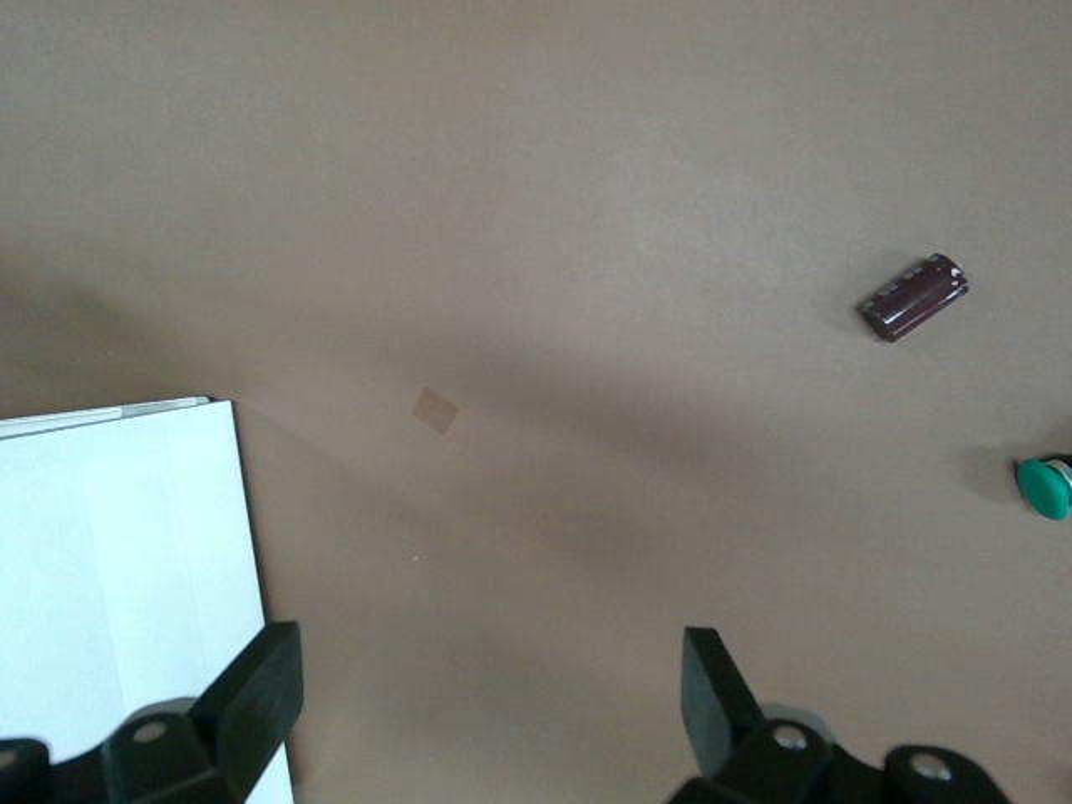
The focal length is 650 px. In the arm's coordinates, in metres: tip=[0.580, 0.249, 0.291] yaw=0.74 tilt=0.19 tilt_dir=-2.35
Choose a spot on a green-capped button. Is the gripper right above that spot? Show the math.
Green-capped button: at (1049, 488)
Going straight down, the gripper lands at: (598, 436)
Error right in the image: about 0.271 m
Error up in the image: about -0.022 m
Image right, in the arm's axes = (cos(yaw), sin(yaw)) = (cos(0.74), sin(0.74)) = (0.738, 0.674)
Image up, in the arm's axes = (-sin(yaw), cos(yaw)) = (-0.674, 0.738)
Move = error right * image right + error up * image up = 0.271 * (0.738, 0.674) + (-0.022) * (-0.674, 0.738) = (0.215, 0.166) m
Target = tip + move = (0.580, 0.249) + (0.215, 0.166) = (0.795, 0.415) m
Distance to move = sqrt(0.215^2 + 0.166^2) = 0.272 m
Lined up (within 0.02 m)? 0.272 >= 0.02, so no
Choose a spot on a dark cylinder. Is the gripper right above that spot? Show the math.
Dark cylinder: at (913, 298)
Going straight down, the gripper lands at: (598, 436)
Error right in the image: about 0.190 m
Error up in the image: about 0.091 m
Image right, in the arm's axes = (cos(yaw), sin(yaw)) = (cos(0.74), sin(0.74)) = (0.738, 0.674)
Image up, in the arm's axes = (-sin(yaw), cos(yaw)) = (-0.674, 0.738)
Move = error right * image right + error up * image up = 0.190 * (0.738, 0.674) + 0.091 * (-0.674, 0.738) = (0.079, 0.195) m
Target = tip + move = (0.580, 0.249) + (0.079, 0.195) = (0.659, 0.444) m
Distance to move = sqrt(0.079^2 + 0.195^2) = 0.210 m
Lined up (within 0.02 m)? 0.210 >= 0.02, so no
